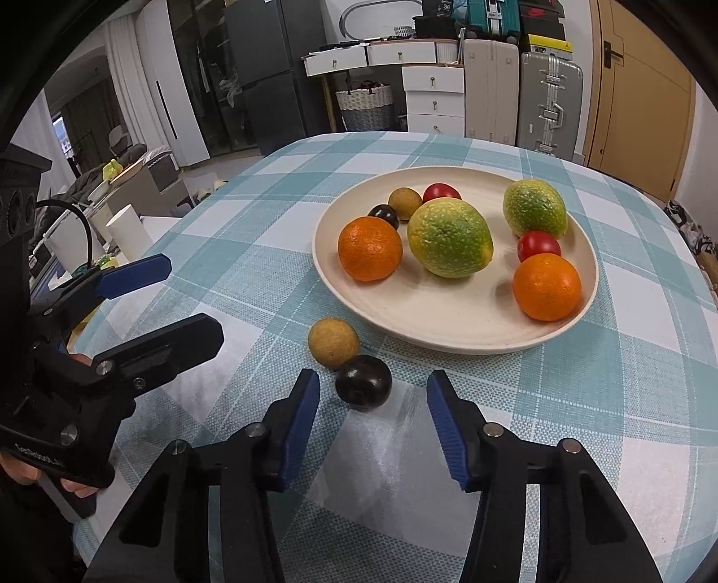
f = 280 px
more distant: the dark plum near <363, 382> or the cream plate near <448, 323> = cream plate
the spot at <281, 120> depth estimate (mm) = 1572
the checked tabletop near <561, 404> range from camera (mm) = 114
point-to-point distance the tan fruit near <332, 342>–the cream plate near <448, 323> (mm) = 66
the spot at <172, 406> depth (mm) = 137
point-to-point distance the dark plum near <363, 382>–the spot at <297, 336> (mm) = 65
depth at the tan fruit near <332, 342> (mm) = 132
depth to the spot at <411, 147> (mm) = 354
